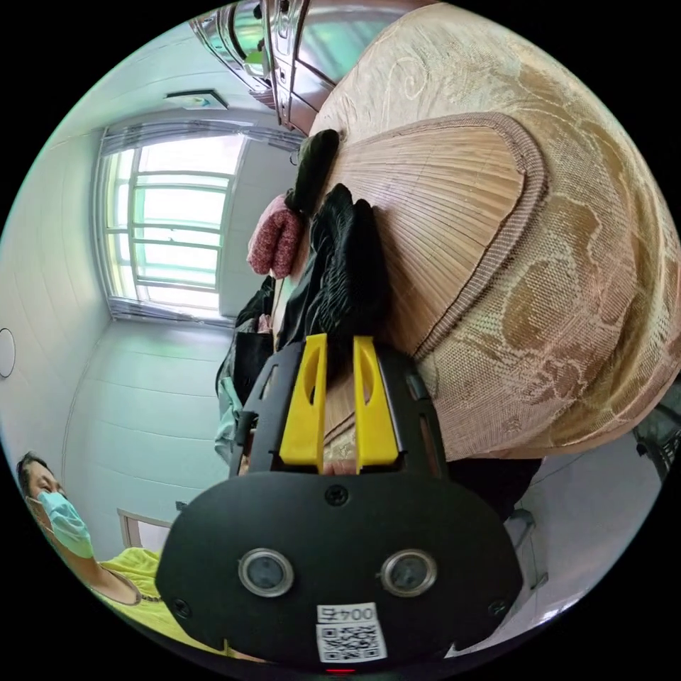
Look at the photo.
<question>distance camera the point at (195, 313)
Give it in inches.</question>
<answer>Somewhere near 106.3 inches.</answer>
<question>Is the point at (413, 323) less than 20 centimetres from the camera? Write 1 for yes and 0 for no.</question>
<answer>1</answer>
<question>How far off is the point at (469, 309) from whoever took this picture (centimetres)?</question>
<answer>10.2 centimetres from the camera.</answer>
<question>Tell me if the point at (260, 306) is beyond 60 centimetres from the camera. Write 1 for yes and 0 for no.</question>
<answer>1</answer>
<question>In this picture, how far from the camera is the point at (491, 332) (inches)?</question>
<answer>3.5 inches, roughly.</answer>
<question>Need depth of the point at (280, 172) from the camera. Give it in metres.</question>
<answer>Somewhere near 1.614 metres.</answer>
